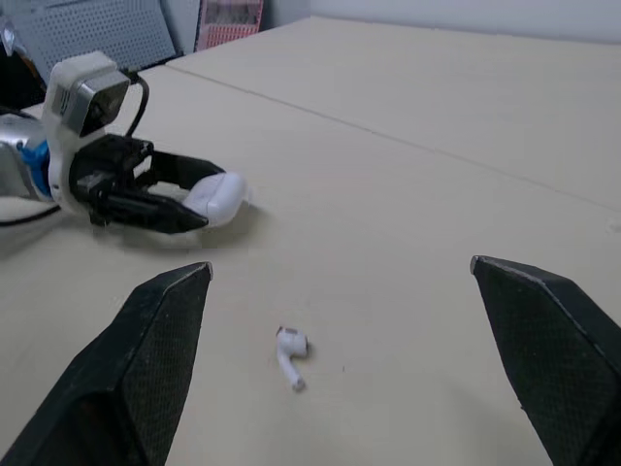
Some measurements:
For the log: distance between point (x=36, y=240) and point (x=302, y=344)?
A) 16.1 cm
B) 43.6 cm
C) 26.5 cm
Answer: C) 26.5 cm
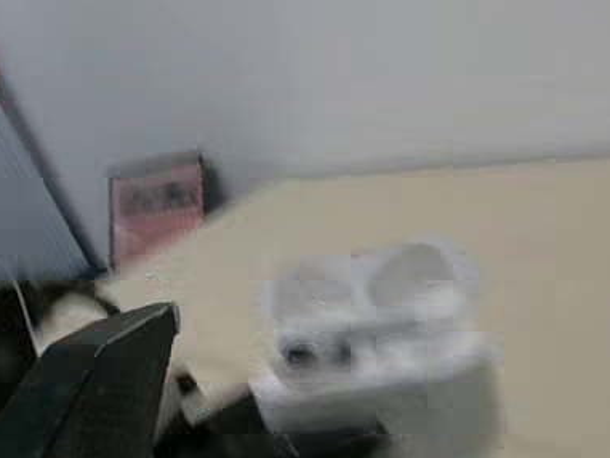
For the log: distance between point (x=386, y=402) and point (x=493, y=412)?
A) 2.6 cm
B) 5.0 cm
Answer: A) 2.6 cm
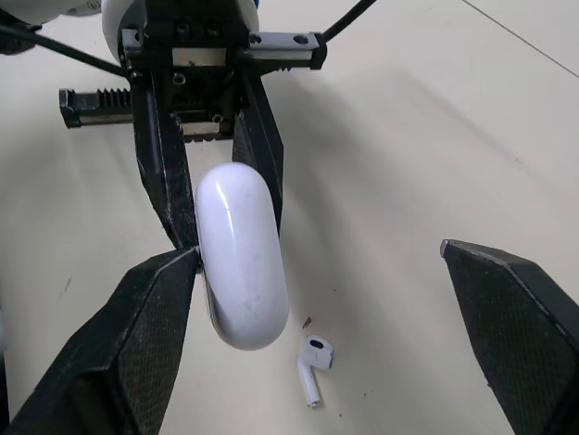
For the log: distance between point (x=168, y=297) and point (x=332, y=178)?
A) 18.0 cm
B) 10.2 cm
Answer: A) 18.0 cm
